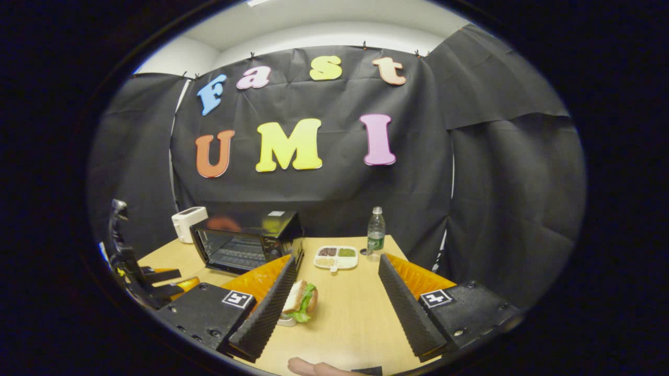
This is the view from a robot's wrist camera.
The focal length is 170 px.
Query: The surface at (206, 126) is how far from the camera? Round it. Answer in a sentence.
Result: The surface at (206, 126) is at a depth of 75 centimetres.
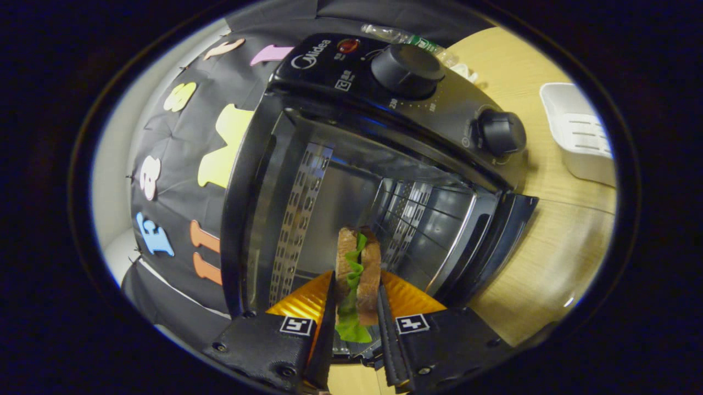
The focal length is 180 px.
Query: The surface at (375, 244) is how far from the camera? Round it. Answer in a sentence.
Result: The surface at (375, 244) is at a depth of 13 centimetres.
